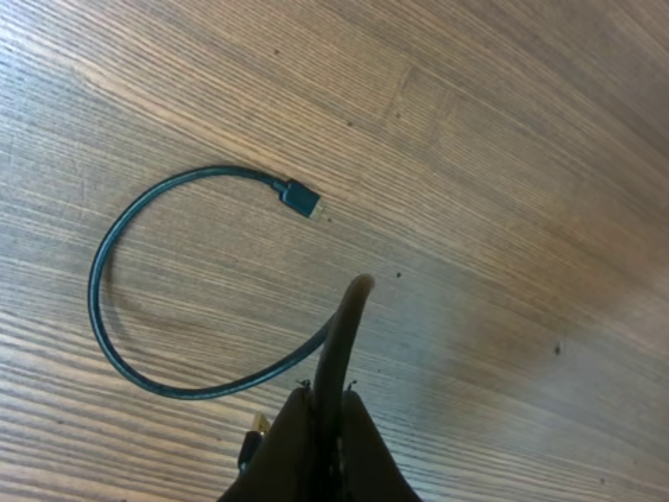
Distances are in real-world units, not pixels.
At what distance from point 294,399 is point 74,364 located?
0.706 feet

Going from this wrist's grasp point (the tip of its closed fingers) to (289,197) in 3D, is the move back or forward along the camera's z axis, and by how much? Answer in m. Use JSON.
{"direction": "forward", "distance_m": 0.171}

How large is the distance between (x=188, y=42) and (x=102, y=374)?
0.189 metres

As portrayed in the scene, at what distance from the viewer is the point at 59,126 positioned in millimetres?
222

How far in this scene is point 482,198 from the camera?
1.046 ft

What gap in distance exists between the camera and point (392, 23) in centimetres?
27.0

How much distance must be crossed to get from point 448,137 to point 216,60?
15.3 centimetres

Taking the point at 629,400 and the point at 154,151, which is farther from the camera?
the point at 629,400

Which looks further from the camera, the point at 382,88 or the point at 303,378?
the point at 303,378

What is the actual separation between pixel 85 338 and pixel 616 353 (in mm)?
423

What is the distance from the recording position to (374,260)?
0.981 feet

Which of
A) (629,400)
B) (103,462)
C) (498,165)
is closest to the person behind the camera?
(103,462)

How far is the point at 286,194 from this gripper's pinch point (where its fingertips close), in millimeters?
185

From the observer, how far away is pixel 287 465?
0.062 metres

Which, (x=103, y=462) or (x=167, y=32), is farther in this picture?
(x=103, y=462)

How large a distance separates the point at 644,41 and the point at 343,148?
0.256 m

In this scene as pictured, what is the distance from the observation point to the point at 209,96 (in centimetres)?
24.4

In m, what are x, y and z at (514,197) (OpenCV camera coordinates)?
(0.131, -0.039, 0.328)

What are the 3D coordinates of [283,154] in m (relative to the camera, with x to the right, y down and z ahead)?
(-0.030, -0.057, 0.264)

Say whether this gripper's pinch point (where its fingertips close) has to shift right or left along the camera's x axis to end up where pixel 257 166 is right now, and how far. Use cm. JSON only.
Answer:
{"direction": "left", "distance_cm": 4.2}

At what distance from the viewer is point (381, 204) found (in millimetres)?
292

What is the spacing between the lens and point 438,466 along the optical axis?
357mm

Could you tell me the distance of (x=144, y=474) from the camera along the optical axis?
0.901ft

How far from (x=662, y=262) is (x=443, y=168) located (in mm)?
247

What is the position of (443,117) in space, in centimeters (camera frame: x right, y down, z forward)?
(7.1, -8.7, 29.5)

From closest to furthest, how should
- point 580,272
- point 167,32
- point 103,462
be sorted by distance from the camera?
1. point 167,32
2. point 103,462
3. point 580,272

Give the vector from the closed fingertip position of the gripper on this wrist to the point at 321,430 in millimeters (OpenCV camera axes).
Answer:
(0, -2, -16)
